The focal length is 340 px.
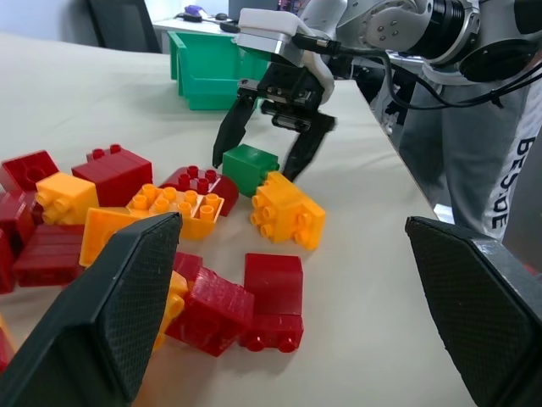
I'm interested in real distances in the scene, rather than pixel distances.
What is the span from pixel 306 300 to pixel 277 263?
0.096ft

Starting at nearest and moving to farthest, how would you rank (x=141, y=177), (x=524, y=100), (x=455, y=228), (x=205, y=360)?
(x=455, y=228) < (x=205, y=360) < (x=141, y=177) < (x=524, y=100)

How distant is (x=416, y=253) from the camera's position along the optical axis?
0.10m

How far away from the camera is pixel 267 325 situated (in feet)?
0.55

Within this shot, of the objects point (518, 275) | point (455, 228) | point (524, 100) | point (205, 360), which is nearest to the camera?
point (518, 275)

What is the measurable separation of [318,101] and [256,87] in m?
0.06

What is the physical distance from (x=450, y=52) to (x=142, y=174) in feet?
1.01

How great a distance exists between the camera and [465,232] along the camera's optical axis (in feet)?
0.27

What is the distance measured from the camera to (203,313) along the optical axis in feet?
0.51

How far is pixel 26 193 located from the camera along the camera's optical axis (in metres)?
0.21

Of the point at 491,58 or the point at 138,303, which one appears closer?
the point at 138,303

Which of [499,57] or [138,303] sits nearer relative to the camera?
[138,303]

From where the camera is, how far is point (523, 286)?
6.2cm

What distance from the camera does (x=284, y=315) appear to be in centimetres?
17.5

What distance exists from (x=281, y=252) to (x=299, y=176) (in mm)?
108

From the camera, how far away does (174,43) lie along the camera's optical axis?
489 millimetres

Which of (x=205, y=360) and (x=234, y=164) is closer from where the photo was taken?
(x=205, y=360)

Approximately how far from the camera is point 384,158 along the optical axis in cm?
40.1

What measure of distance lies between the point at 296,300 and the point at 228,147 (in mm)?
174

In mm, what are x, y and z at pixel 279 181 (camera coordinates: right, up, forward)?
(7, 19, 262)

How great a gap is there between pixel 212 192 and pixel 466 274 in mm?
203

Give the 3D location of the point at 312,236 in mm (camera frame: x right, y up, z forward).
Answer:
(30, -23, 241)

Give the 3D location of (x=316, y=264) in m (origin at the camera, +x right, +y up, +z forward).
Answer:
(0.031, -0.042, 0.232)
